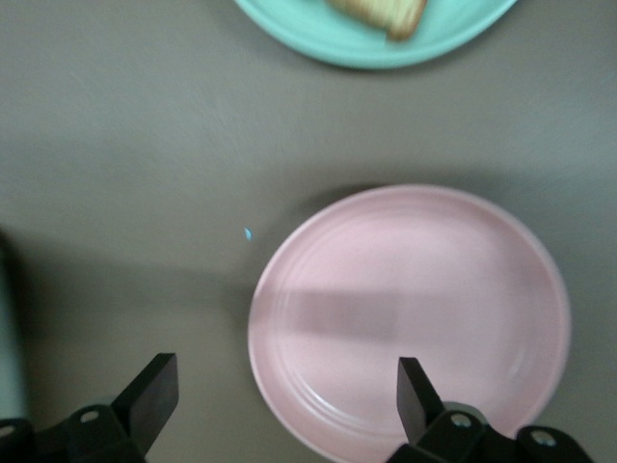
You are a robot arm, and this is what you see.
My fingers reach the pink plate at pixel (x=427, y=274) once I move 8.9cm to the right, 2.8cm up and 9.3cm forward.
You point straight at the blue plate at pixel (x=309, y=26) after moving 0.9cm to the right and 17.9cm up.
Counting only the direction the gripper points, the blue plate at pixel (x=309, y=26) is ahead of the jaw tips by 6.9cm.
